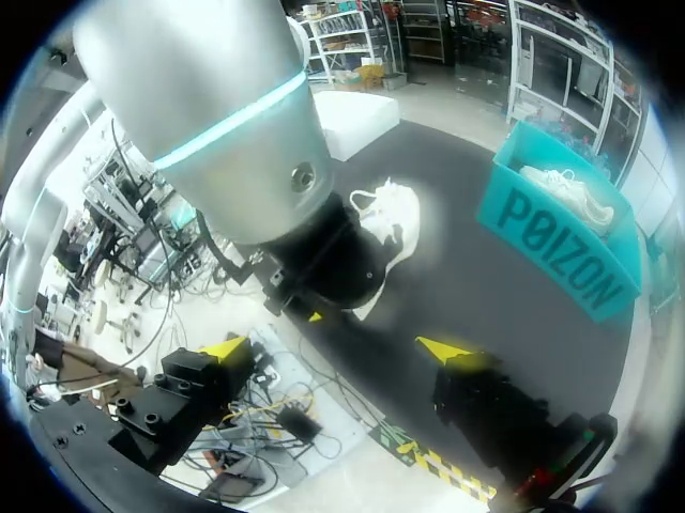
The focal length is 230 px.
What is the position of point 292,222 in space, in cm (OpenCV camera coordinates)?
(-2.3, -2.0, 12.1)

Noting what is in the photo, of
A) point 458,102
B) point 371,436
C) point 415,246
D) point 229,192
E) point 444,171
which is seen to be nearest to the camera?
point 229,192

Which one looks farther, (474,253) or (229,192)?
(474,253)

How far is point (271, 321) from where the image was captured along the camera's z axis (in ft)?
4.067

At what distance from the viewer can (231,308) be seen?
1.355 m

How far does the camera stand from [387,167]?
55.1 centimetres

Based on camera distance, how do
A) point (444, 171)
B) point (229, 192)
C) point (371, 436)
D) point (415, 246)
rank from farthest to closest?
point (371, 436) > point (444, 171) > point (415, 246) > point (229, 192)

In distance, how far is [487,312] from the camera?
1.044 ft

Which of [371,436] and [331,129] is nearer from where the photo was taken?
[331,129]

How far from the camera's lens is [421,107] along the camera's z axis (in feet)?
7.062

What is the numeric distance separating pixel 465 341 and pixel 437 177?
0.387 meters

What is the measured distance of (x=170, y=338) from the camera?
53.58 inches

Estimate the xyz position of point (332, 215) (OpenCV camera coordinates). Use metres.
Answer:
(-0.002, -0.035, 0.176)

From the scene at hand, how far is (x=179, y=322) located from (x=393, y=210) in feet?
5.840

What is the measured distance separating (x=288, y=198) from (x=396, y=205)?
31.3cm

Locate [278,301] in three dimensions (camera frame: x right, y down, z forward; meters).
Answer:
(-0.051, 0.038, 0.196)

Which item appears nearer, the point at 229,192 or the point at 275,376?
the point at 229,192

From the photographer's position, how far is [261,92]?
63 mm

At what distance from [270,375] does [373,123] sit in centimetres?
111.7

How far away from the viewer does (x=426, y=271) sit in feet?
1.267

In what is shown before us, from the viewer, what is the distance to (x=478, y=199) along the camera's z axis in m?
0.436

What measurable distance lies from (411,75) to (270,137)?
179.65 inches

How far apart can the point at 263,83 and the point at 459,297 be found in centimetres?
39.6
